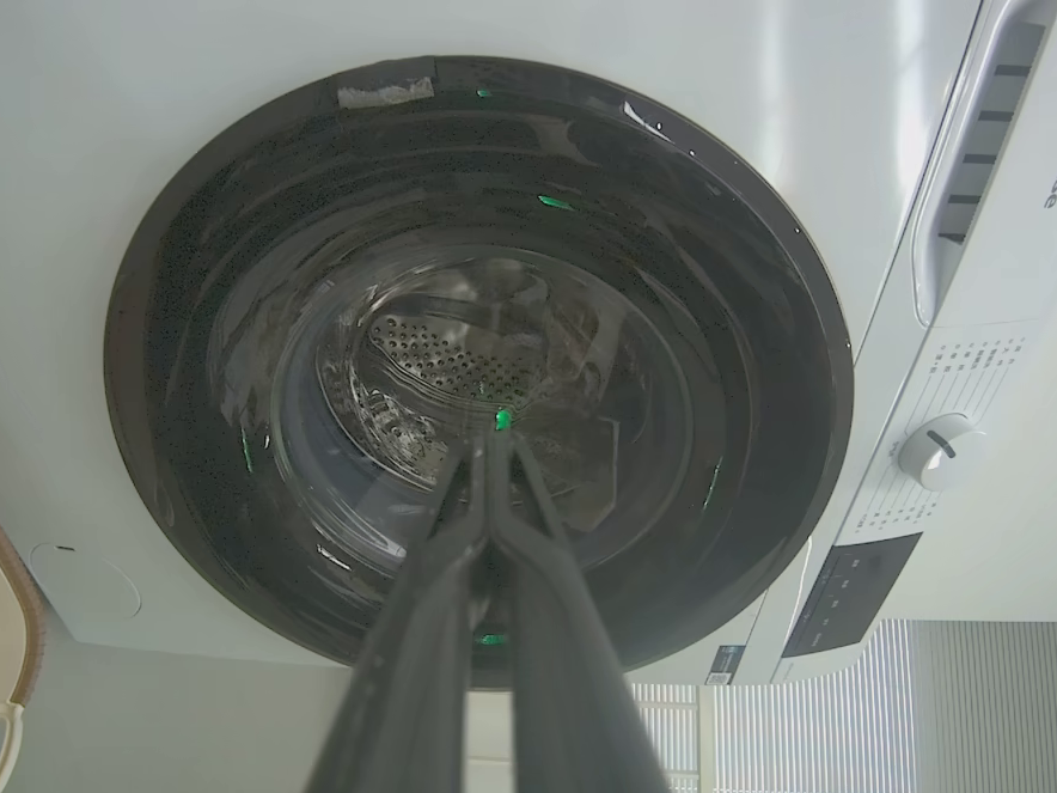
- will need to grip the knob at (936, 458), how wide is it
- 6.0 cm.
